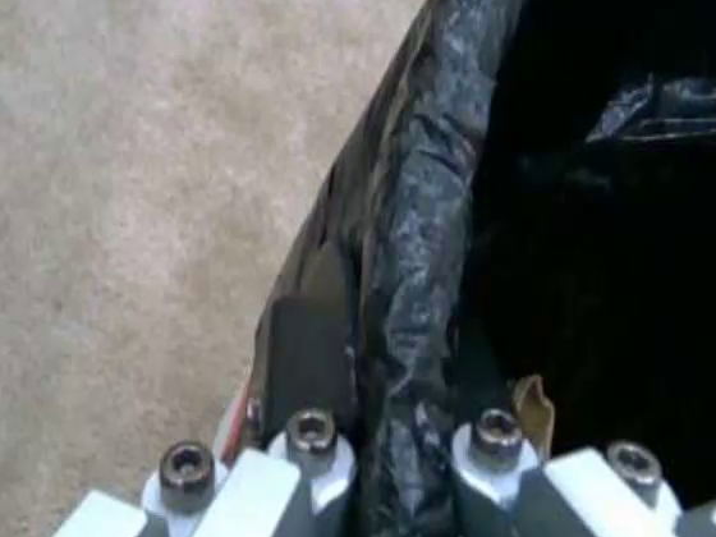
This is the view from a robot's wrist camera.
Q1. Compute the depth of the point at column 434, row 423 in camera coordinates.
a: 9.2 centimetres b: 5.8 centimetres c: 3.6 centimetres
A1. a

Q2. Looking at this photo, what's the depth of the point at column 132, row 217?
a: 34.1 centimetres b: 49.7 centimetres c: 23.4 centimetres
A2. b

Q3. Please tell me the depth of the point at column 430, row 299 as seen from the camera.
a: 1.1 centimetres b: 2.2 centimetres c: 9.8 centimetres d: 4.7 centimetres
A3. c

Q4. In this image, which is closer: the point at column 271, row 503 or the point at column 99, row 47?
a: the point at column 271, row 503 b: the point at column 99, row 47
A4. a

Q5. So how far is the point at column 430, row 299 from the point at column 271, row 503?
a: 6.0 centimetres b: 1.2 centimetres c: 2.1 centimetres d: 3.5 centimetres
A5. d

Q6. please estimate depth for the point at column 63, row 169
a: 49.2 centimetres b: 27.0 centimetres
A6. a

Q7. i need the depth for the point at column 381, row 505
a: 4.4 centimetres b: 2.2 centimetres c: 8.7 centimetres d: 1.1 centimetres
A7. c

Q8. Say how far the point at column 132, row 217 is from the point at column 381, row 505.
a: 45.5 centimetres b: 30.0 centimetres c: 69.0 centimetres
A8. a

